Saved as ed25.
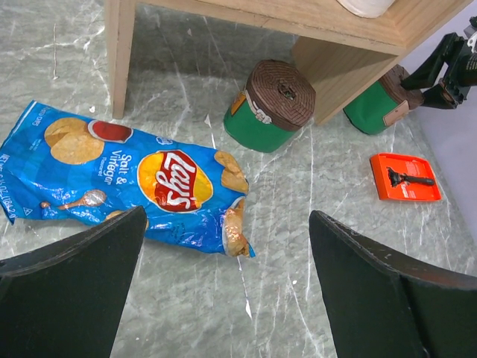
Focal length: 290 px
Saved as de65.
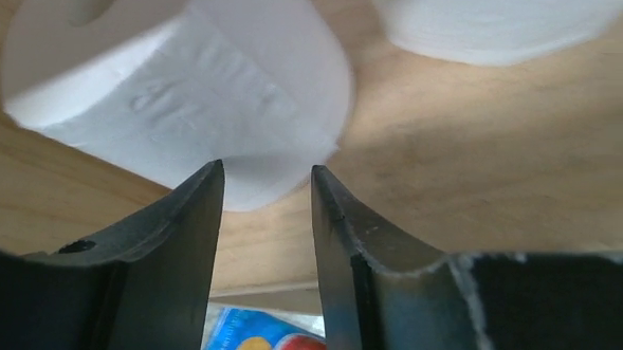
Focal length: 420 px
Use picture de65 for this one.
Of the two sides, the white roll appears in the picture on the left.
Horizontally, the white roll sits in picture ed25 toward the right.
